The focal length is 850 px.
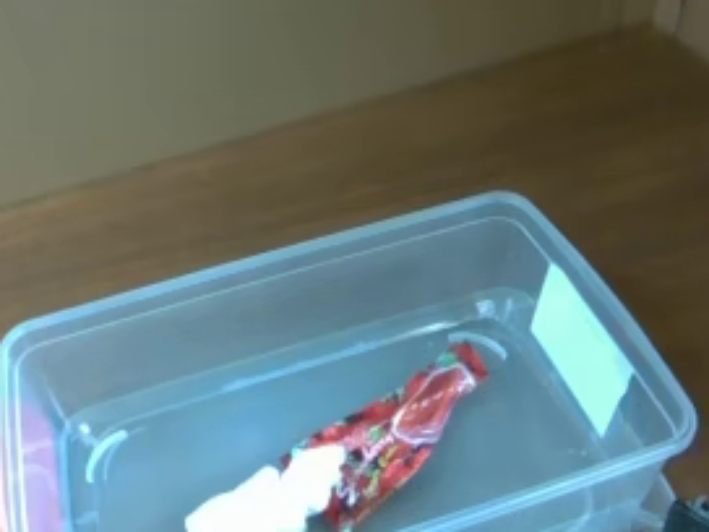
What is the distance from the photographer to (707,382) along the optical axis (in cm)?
54.1

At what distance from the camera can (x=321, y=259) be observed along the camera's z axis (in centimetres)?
49.4

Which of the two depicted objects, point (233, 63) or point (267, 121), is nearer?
point (233, 63)

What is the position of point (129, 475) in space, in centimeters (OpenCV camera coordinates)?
(-13.6, 12.5, 49.8)

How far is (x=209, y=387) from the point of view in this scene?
53.3 centimetres

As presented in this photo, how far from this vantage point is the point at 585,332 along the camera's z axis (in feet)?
1.561

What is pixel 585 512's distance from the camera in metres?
0.423

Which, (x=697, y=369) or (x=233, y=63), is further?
(x=233, y=63)

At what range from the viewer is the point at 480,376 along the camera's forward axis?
1.721 feet

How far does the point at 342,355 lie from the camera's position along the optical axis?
1.808 ft

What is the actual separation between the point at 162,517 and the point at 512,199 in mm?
272

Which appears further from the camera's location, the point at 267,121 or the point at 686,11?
the point at 686,11

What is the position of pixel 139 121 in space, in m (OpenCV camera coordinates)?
(-0.179, -0.120, 0.680)

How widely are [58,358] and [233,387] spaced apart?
0.386 ft

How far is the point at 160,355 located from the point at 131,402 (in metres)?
0.042

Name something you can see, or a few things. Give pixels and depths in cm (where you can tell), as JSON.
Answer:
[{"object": "wrapper", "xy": [402, 442], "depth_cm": 49.0}, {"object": "napkin", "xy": [251, 517], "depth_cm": 43.6}, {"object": "clear tub", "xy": [334, 361]}]

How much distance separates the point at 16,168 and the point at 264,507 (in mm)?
380

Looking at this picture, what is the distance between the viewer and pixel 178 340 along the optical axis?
497 millimetres
